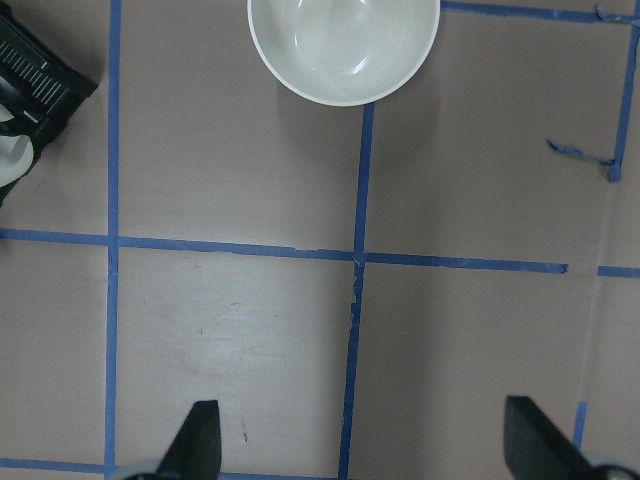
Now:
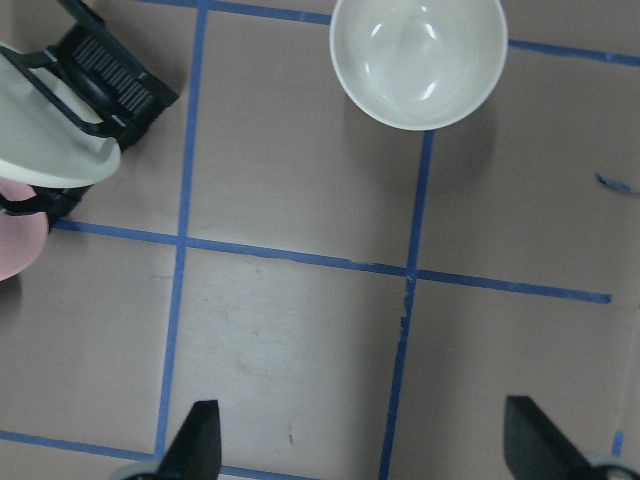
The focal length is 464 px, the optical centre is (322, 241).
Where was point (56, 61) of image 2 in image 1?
out of view
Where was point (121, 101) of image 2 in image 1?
[35, 95]
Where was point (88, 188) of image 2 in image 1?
[6, 192]
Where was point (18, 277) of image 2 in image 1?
out of view
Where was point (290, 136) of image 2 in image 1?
[220, 120]
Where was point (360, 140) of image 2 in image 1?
[295, 120]
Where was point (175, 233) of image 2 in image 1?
[105, 233]
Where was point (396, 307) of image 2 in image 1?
[346, 294]
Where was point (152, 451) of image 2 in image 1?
[102, 461]
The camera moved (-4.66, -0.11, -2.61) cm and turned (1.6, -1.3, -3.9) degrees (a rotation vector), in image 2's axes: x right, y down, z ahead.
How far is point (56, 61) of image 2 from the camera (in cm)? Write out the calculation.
Match in image 1: out of view, so can't triangulate
Depth by eye ≈ 44.1 cm
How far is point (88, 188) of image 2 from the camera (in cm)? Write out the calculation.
Match in image 1: (6, 192)
Lens distortion: small
Without the rotation = (6, 192) rotated by (-1.6, 1.3, 3.9) degrees = (26, 185)
Disparity in x = 26 - 88 = -62 px
Pixels from centre = 26 - 322 = -296 px
Depth = (focal length × move right - pixels from centre × move ahead) / disparity = (464 × (-4.66) - (-296) × (-2.61)) / (-62) = (-2162.24 - 772.56) / (-62) = -2934.8 / (-62) = 47.3 cm
